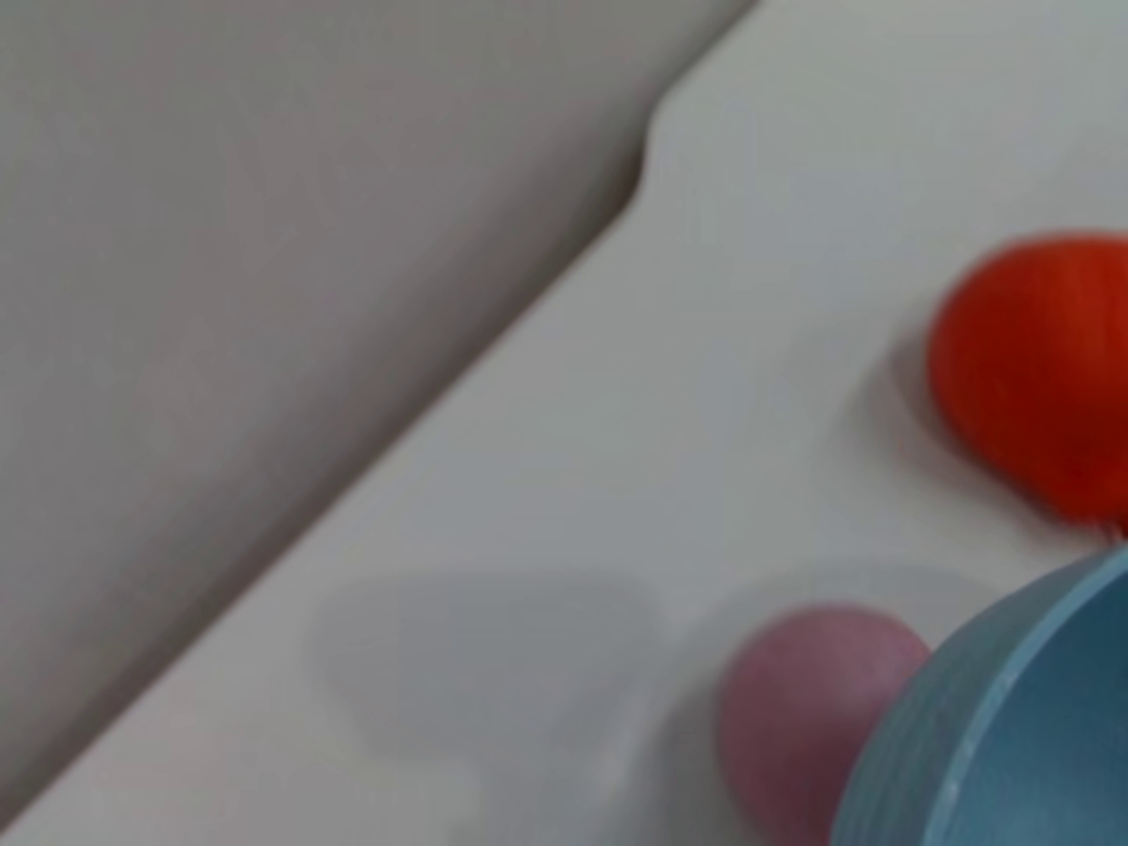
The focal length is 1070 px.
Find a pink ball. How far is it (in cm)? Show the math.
Location: (811, 714)
Edges: (747, 812), (856, 609)
Size in the image = √((856 - 747)² + (812 - 609)²) = 230 px
Real size ≈ 6.1 cm
Distance from the camera = focal length × real size / size in the image = 1070 × 6.1 / 230 = 28.4 cm
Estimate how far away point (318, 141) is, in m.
0.302
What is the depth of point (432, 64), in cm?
32.2
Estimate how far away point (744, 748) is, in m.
0.275
